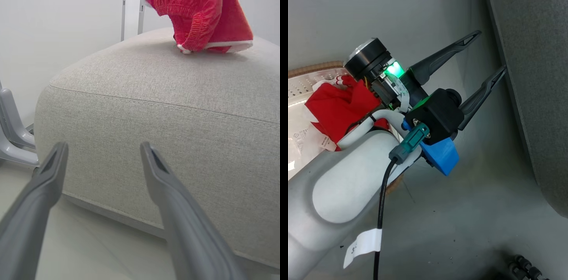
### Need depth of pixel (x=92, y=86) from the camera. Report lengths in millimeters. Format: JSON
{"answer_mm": 289}

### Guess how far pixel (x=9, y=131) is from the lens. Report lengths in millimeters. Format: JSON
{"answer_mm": 555}

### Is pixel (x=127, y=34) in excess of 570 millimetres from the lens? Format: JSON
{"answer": true}

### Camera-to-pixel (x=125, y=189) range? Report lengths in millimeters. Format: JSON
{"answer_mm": 319}

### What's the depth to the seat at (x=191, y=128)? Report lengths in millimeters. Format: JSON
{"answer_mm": 252}

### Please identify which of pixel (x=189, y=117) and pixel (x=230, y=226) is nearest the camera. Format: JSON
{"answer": "pixel (x=189, y=117)"}

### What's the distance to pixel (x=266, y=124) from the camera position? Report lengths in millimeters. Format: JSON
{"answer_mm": 240}

